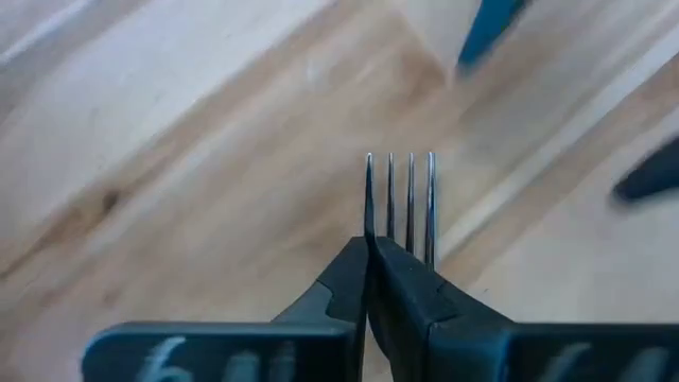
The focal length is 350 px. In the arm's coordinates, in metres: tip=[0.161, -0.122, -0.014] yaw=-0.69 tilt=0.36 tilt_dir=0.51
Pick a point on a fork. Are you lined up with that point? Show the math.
Fork: pixel (411, 212)
Where the gripper would land: (373, 254)
Offset right in the image ≈ 0.012 m
Offset up in the image ≈ 0.014 m
Image right, in the arm's axes = (cos(yaw), sin(yaw)) = (cos(-0.69), sin(-0.69)) = (0.771, -0.637)
Image up, in the arm's axes = (-sin(yaw), cos(yaw)) = (0.637, 0.771)
Move = offset right × image right + offset up × image up = 0.012 × (0.771, -0.637) + 0.014 × (0.637, 0.771) = (0.018, 0.003) m
Target = tip + move = (0.161, -0.122) + (0.018, 0.003) = (0.179, -0.119) m
Distance to move = √(0.018² + 0.003²) = 0.018 m
Lined up (within 0.02 m)? 0.018 < 0.02, so yes
